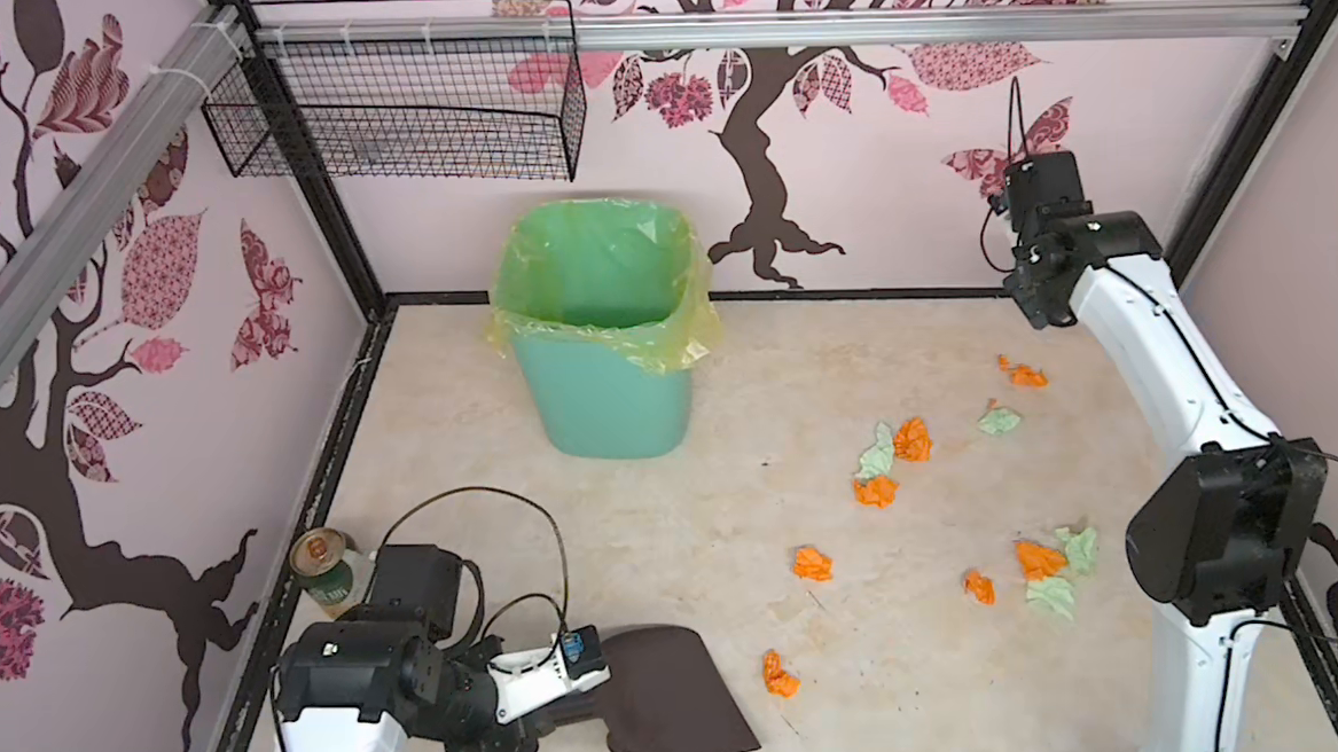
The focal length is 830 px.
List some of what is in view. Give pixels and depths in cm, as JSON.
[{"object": "black wire basket", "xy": [513, 109], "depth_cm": 81.9}, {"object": "green trash bin", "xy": [603, 303], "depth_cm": 102.9}]
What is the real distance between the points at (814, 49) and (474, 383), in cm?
61.3
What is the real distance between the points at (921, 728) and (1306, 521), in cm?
44.0
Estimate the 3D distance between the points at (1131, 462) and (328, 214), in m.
1.090
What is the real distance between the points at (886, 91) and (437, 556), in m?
0.764
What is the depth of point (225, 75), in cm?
86.1
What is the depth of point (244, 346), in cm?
96.4
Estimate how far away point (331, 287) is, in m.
1.174
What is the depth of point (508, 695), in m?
0.656
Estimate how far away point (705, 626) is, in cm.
92.0
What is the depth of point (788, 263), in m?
1.232
